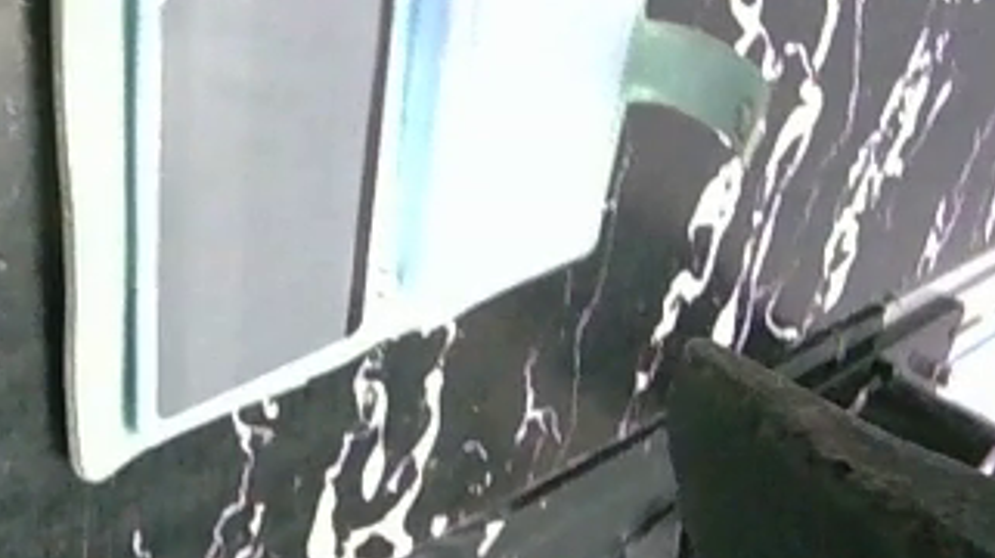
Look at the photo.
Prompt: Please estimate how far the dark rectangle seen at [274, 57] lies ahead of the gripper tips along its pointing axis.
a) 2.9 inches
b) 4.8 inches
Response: a

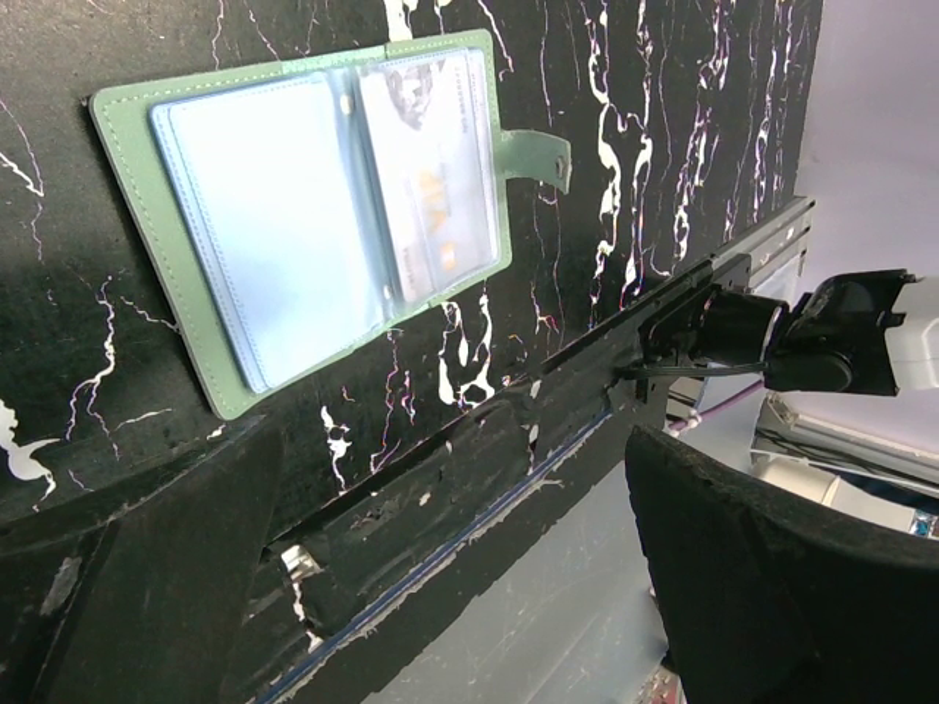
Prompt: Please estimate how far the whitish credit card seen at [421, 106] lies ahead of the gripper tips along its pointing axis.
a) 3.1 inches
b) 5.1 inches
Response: b

